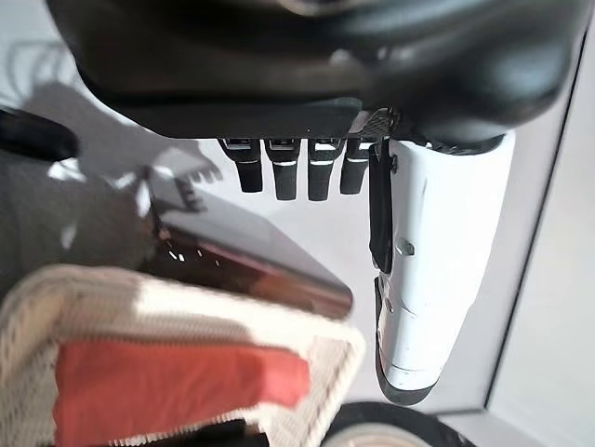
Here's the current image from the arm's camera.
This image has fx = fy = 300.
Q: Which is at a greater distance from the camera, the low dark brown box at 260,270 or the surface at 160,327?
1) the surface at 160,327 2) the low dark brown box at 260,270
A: 2
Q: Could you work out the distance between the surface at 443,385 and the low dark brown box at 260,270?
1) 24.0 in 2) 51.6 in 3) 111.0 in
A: 2
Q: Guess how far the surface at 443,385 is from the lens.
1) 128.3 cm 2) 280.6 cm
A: 1
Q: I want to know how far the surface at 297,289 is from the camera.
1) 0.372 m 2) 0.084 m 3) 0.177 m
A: 1
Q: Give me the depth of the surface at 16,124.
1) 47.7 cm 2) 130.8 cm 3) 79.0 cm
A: 1
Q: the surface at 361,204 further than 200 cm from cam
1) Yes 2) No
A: 2
